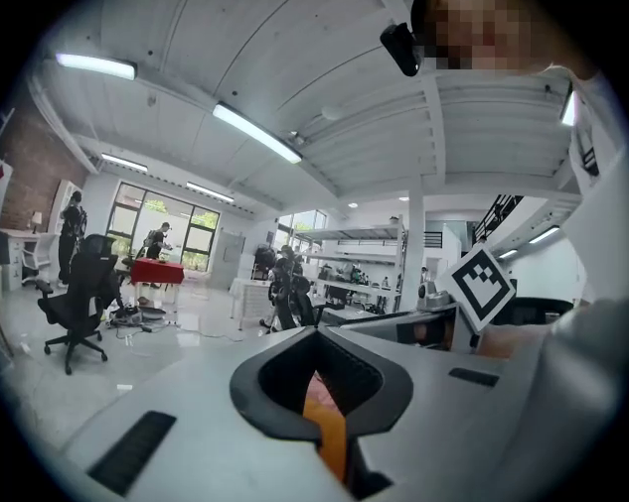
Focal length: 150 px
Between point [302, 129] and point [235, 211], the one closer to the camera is point [302, 129].
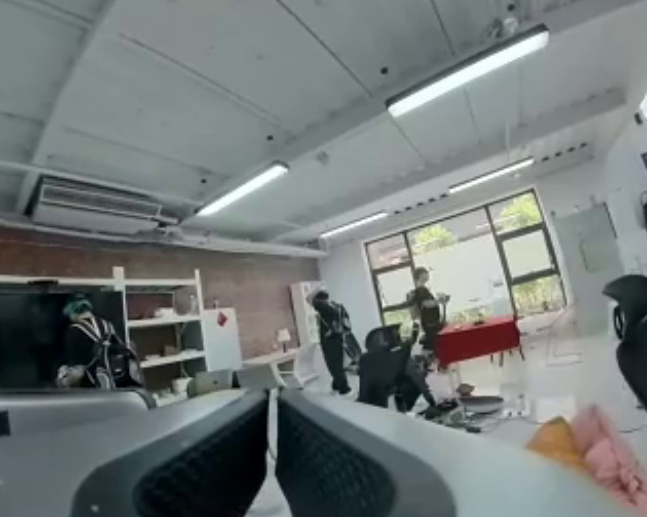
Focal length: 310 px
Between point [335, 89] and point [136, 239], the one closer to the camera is point [335, 89].
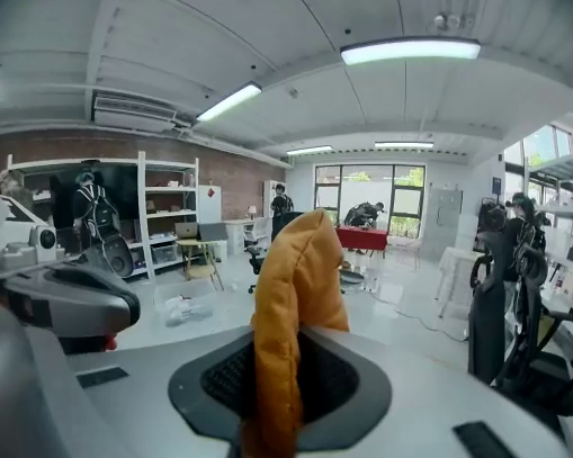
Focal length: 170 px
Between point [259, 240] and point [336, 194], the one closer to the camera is point [259, 240].
